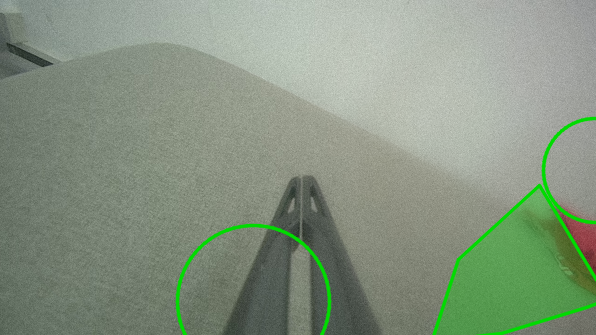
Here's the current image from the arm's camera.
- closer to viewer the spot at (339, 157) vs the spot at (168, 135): The spot at (168, 135).
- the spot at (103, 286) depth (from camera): 13 cm.
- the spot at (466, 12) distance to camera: 47 cm.
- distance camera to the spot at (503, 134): 61 cm.
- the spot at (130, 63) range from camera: 30 cm.
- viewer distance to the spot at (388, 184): 32 cm.
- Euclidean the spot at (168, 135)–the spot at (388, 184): 28 cm.
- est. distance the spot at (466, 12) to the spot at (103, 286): 74 cm.
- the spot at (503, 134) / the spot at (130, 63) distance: 87 cm.
